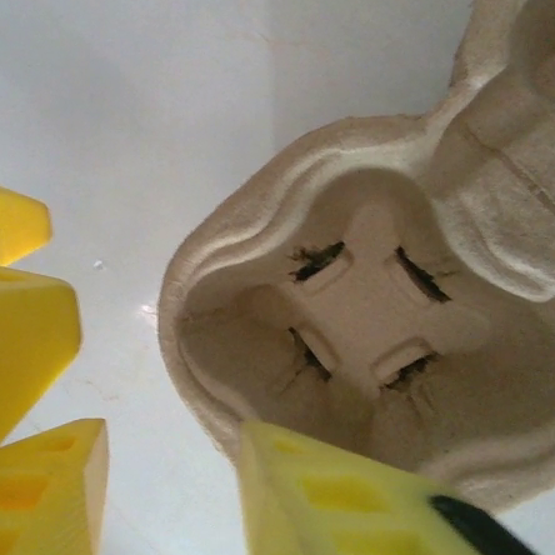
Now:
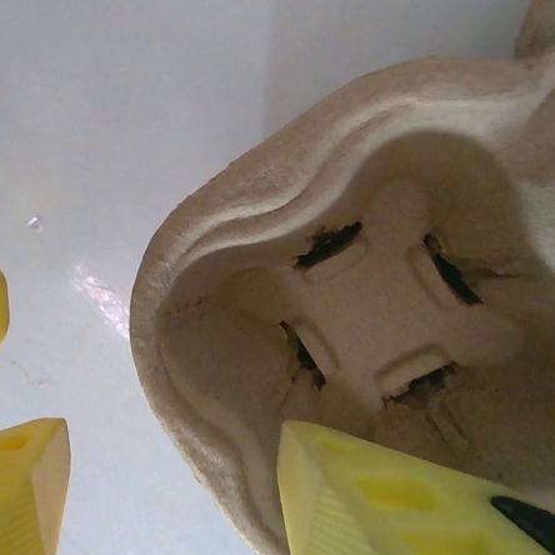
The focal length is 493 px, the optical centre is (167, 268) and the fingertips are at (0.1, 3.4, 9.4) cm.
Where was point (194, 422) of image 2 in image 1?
[209, 402]
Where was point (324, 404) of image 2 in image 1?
[331, 394]
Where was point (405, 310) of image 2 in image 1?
[388, 310]
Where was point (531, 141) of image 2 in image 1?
[439, 169]
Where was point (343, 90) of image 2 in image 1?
[289, 147]
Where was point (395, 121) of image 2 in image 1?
[330, 165]
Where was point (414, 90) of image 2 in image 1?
[336, 143]
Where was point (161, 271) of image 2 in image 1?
[176, 289]
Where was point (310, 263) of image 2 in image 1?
[306, 277]
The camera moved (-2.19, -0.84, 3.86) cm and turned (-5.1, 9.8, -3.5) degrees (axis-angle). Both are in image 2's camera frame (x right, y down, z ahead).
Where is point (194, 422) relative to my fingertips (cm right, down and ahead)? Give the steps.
Match in image 1: (209, 402)
Lens distortion: small
With the camera's turn undone = (209, 402) rotated by (5.1, -9.8, 3.5) degrees = (118, 356)
Parallax in x = 118 - 194 = -76 px
Pixels from centre = 118 - 167 = -49 px
Depth = (focal length * move right - pixels from centre * move ahead) / parallax = (493 * (-2.19) - (-49) * 3.86) / (-76) = (-1079.67 - (-189.14)) / (-76) = -890.53 / (-76) = 11.7 cm
Right of the camera = (x - centre x) * depth / focal length = (194 - 167) * 11.7 / 493 = 0.6 cm
Down from the camera = (y - centre y) * depth / focal length = (422 - 268) * 11.7 / 493 = 3.7 cm
From the fingertips = (right, down, depth) - fingertips = (0.6, 3.7, 11.7) - (0.1, 3.4, 9.4) = (0.5, 0.3, 2.3) cm
If I closed now, would that point be between the fingertips? no
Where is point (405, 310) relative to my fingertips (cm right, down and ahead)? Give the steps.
Match in image 1: (388, 310)
Lens distortion: small
With the camera's turn undone = (388, 310) rotated by (5.1, -9.8, 3.5) degrees = (291, 275)
Parallax in x = 291 - 405 = -114 px
Pixels from centre = 291 - 167 = 124 px
Depth = (focal length * move right - pixels from centre * move ahead) / parallax = (493 * (-2.19) - 124 * 3.86) / (-114) = (-1079.67 - 478.64) / (-114) = -1558.31 / (-114) = 13.7 cm
Right of the camera = (x - centre x) * depth / focal length = (405 - 167) * 13.7 / 493 = 6.6 cm
Down from the camera = (y - centre y) * depth / focal length = (310 - 268) * 13.7 / 493 = 1.2 cm
From the fingertips = (right, down, depth) - fingertips = (6.6, 1.2, 13.7) - (0.1, 3.4, 9.4) = (6.5, -2.2, 4.3) cm
If I closed now, would that point be between the fingertips? no
